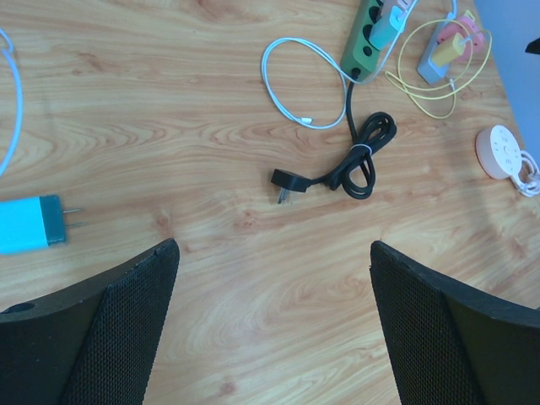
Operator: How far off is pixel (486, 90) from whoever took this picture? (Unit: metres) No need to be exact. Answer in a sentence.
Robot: Seen from the camera, pixel (486, 90) lies at a depth of 0.69 metres.
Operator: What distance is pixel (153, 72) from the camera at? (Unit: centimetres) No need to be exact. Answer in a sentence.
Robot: Pixel (153, 72) is at a depth of 35 centimetres.
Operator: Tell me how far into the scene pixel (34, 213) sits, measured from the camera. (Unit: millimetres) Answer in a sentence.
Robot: From the lens, pixel (34, 213) is about 252 millimetres away.
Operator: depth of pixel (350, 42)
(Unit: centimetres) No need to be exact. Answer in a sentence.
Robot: Pixel (350, 42) sits 50 centimetres from the camera.
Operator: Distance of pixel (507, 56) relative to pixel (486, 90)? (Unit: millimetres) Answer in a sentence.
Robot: In the real scene, pixel (486, 90) and pixel (507, 56) are separated by 156 millimetres, point to point.
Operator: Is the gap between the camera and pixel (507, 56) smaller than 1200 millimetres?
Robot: yes
